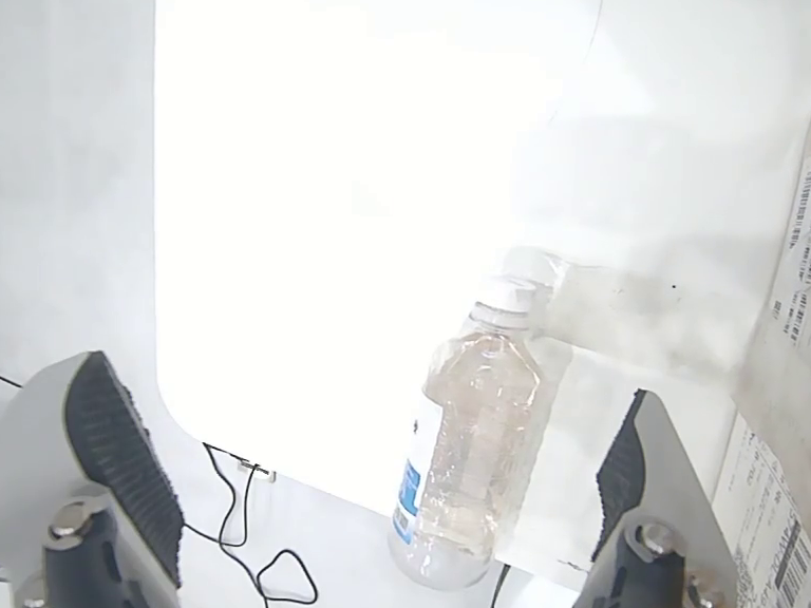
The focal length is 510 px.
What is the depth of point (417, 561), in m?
0.292
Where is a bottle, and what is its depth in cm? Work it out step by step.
Pixel: (461, 488)
Edge pixels: (438, 588), (510, 278)
Size in pixels = sqrt((510 - 438)^2 + (588 - 278)^2) = 318 px
Real size: about 18.3 cm
Distance = focal length * real size / size in pixels = 510 * 18.3 / 318 = 29.3 cm
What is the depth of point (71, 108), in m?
1.153
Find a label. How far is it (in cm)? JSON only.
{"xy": [429, 414], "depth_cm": 26.9}
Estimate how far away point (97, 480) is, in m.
0.091
